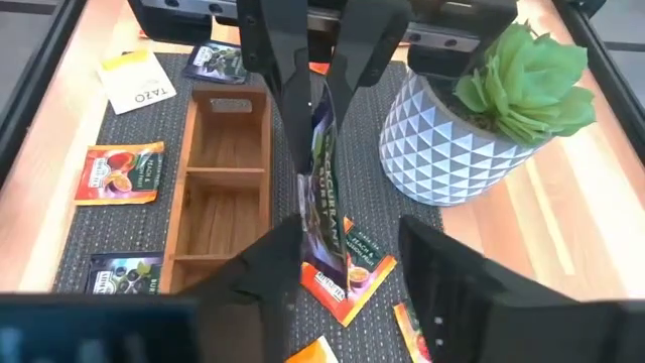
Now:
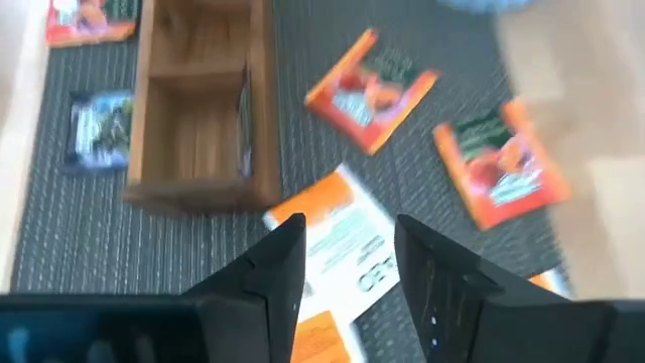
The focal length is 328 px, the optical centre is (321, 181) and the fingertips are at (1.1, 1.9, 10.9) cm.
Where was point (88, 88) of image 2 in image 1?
[106, 247]
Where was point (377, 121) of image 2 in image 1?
[350, 296]
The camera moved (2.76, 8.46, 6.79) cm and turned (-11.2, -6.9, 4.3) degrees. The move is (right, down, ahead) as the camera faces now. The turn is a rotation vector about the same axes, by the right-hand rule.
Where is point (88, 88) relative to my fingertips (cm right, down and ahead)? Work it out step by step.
In image 1: (106, 247)
Lens distortion: small
With the camera's turn undone = (106, 247) rotated by (11.2, 6.9, -4.3) degrees = (165, 193)
Disparity in y = 193 - 88 = 105 px
Pixels from centre = 193 - 181 = 12 px
Depth = (focal length * move down - pixels from centre * move ahead) / disparity = (328 * 8.46 - 12 * 6.79) / 105 = (2774.88 - 81.48) / 105 = 2693.4 / 105 = 25.7 cm
Right of the camera ≈ -18.6 cm
Down from the camera ≈ -7.4 cm
Offset = (right, down, depth) - fingertips = (-18.6, -7.4, 25.7) - (1.1, 1.9, 10.9) = (-19.7, -9.3, 14.8) cm
If I closed now, would that point be between the fingertips? no
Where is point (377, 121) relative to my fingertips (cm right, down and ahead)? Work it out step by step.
In image 1: (350, 296)
Lens distortion: small
With the camera's turn undone = (350, 296) rotated by (11.2, 6.9, -4.3) degrees = (394, 225)
Disparity in y = 225 - 121 = 104 px
Pixels from centre = 225 - 181 = 44 px
Depth = (focal length * move down - pixels from centre * move ahead) / disparity = (328 * 8.46 - 44 * 6.79) / 104 = (2774.88 - 298.76) / 104 = 2476.12 / 104 = 23.8 cm
Right of the camera = (x - centre x) * depth / focal length = (377 - 321) * 23.8 / 328 = 4.1 cm
Down from the camera = (y - centre y) * depth / focal length = (121 - 181) * 23.8 / 328 = -4.4 cm
Offset = (right, down, depth) - fingertips = (4.1, -4.4, 23.8) - (1.1, 1.9, 10.9) = (3.0, -6.3, 12.9) cm
If I closed now, would that point be between the fingertips? no
